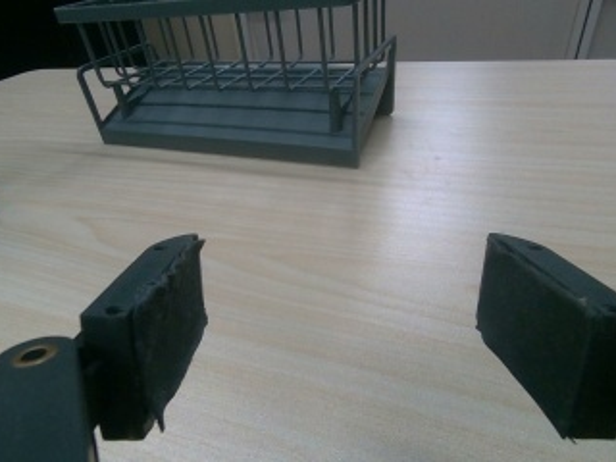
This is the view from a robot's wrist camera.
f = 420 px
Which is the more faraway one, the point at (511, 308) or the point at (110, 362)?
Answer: the point at (511, 308)
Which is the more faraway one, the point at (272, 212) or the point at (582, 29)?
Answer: the point at (582, 29)
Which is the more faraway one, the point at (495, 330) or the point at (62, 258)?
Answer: the point at (62, 258)
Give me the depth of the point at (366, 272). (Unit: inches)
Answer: 7.5 in
